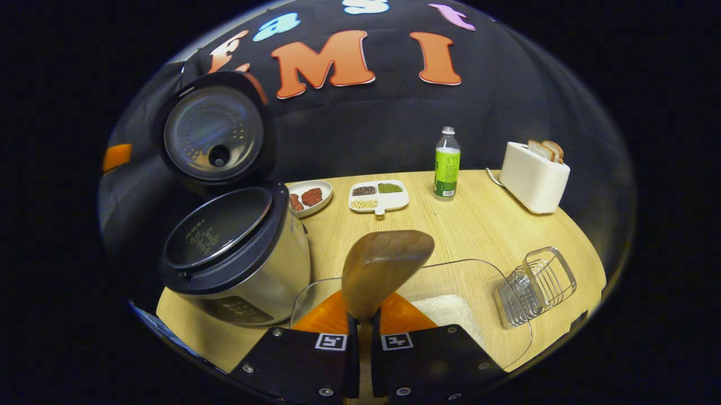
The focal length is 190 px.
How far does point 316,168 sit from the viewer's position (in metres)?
0.67

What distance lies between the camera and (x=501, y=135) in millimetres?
502

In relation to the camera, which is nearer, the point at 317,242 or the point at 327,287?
the point at 327,287

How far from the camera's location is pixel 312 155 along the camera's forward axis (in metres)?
0.64

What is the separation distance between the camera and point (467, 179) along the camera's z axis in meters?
0.52

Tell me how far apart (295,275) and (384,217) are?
0.26 m

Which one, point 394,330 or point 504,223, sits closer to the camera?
point 394,330

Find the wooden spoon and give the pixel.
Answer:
[383,267]

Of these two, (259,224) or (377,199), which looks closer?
(259,224)

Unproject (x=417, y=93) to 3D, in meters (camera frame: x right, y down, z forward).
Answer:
(0.183, -0.427, 0.467)

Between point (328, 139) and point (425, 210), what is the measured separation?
435mm

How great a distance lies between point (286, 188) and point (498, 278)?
38.0 cm

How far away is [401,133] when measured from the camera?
1.848 ft

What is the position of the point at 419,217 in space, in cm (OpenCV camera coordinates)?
(13.1, 2.9, 39.1)

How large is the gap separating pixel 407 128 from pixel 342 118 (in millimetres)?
225

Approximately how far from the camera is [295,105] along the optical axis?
0.51 m

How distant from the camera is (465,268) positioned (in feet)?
0.82

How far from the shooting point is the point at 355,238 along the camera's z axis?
361mm

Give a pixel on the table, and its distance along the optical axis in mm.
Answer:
(484, 225), 329 mm
